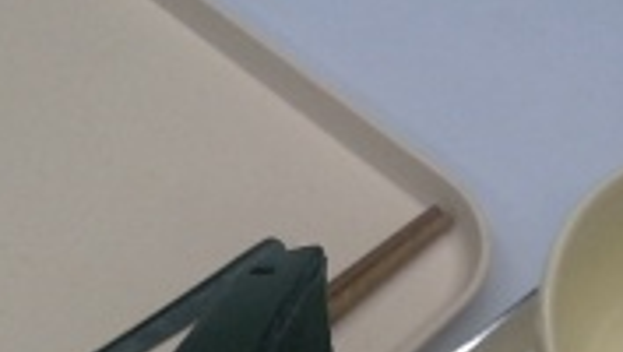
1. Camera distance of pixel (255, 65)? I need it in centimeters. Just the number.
28.7
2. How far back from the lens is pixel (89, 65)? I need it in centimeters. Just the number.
29.4
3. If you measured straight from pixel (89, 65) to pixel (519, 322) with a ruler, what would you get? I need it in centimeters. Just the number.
17.7
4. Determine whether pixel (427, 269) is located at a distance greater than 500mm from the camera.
No
